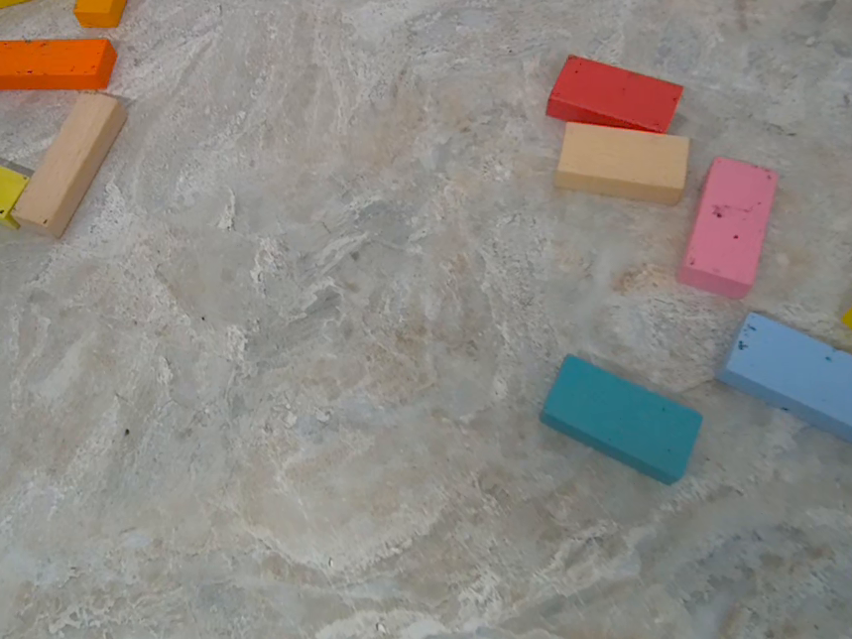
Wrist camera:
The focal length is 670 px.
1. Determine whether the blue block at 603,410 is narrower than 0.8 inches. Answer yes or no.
no
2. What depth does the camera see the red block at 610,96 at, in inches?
14
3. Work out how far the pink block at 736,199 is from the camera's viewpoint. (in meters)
0.32
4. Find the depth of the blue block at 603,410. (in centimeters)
29
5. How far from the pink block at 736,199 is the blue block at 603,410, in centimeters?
12
